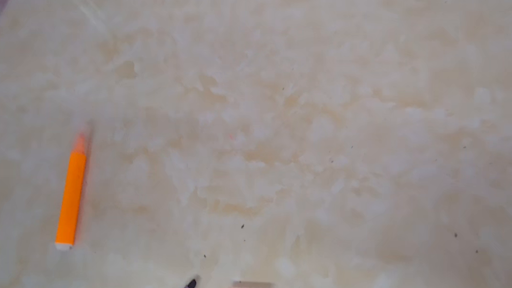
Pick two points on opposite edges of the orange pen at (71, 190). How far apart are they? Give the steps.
Real size: about 12.6 cm
Edges: (63, 250), (81, 129)
Size in pixels = sqrt((81 - 63)^2 + (250 - 129)^2) = 122 px
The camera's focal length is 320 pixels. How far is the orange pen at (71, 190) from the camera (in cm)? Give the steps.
Depth = focal length * real size / size in pixels = 320 * 12.6 / 122 = 33.0 cm
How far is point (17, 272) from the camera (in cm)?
33.1
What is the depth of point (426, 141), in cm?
27.4
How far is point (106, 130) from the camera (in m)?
0.362
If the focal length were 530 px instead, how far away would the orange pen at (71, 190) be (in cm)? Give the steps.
Depth = focal length * real size / size in pixels = 530 * 12.6 / 122 = 54.7 cm
